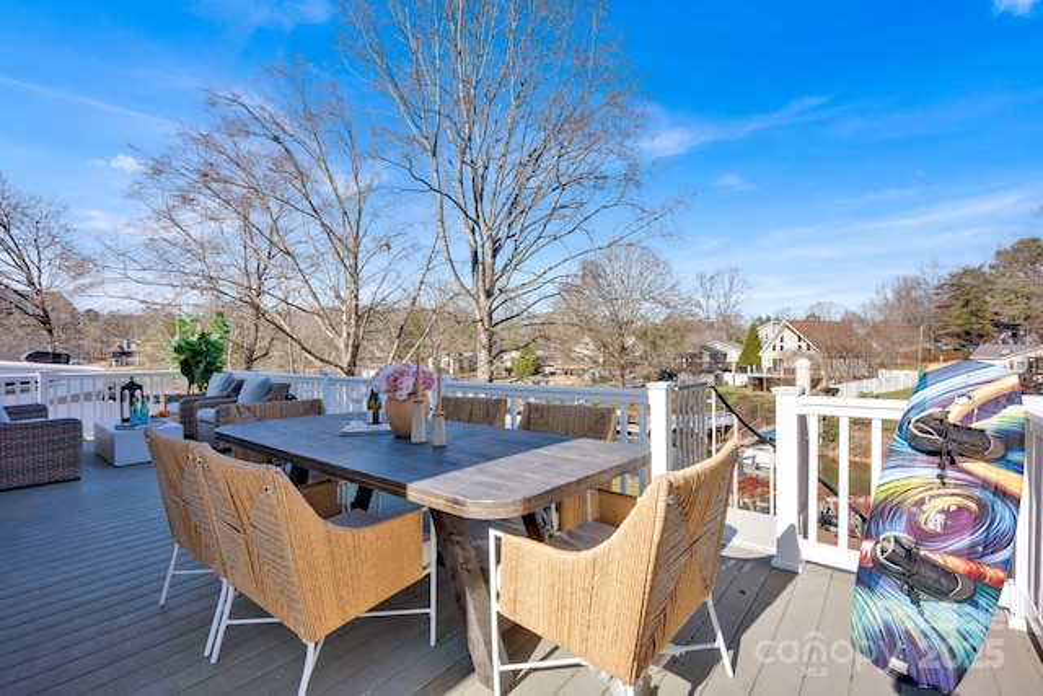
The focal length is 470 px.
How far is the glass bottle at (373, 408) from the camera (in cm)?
294.6
